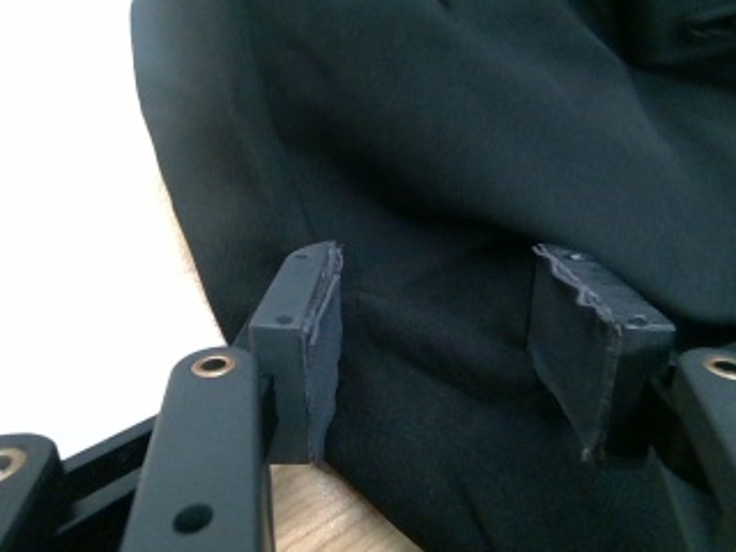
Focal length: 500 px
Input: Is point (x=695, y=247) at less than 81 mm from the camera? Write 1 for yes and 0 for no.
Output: 0
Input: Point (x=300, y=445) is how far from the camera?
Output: Depth: 76 mm.
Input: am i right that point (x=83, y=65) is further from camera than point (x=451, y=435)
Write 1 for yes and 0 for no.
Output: 1
